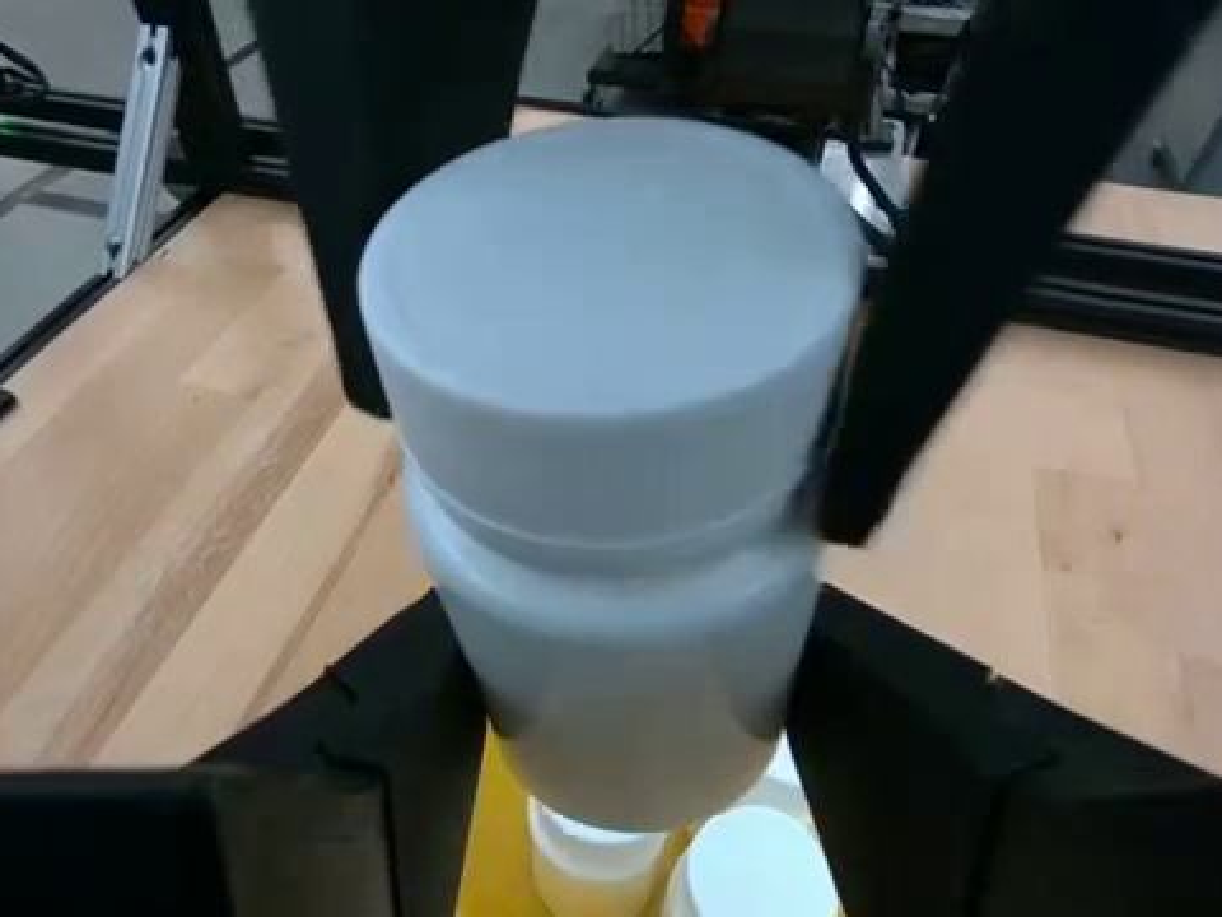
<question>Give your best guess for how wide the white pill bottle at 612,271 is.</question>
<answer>32 millimetres</answer>
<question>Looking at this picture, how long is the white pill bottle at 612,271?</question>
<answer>74 millimetres</answer>
